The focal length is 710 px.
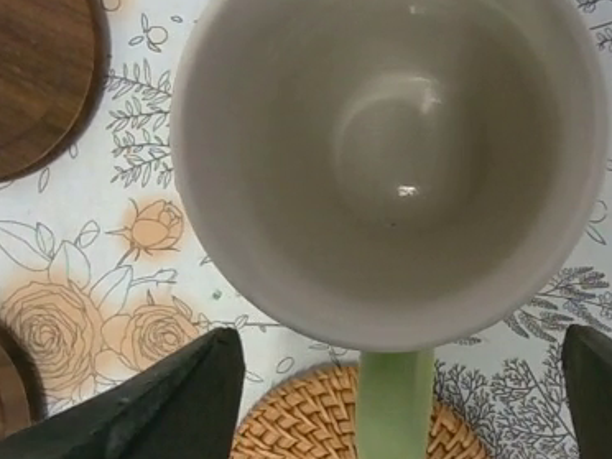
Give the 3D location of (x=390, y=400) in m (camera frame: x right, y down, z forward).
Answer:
(0.018, 0.036, 0.148)

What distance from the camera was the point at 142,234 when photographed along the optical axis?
0.256 metres

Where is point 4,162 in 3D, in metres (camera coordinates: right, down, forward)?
(-0.100, -0.022, 0.256)

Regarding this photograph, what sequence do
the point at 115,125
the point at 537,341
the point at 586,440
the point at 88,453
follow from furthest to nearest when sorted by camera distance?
the point at 115,125 > the point at 537,341 > the point at 586,440 > the point at 88,453

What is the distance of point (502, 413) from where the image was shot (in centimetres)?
23.4

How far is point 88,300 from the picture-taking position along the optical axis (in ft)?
0.854

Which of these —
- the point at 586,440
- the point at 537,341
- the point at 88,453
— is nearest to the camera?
the point at 88,453

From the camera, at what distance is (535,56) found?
0.139 metres

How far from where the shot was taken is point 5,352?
0.259 meters

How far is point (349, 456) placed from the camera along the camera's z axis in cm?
23.9

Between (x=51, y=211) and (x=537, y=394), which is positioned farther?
(x=51, y=211)

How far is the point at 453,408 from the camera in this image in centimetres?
23.6

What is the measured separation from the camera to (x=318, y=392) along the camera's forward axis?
240mm

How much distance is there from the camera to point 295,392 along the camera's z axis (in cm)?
24.2

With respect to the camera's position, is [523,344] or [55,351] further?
[55,351]

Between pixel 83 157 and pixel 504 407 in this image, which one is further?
pixel 83 157

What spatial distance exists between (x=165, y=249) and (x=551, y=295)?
13.3cm

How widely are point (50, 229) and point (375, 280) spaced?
0.150 metres

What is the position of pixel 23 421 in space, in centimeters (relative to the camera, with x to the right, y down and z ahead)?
(-9.6, 6.7, 25.9)

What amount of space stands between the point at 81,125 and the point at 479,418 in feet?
0.553

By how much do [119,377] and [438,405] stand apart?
112 millimetres

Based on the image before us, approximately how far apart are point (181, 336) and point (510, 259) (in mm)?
144

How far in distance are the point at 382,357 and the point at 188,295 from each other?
0.120 meters
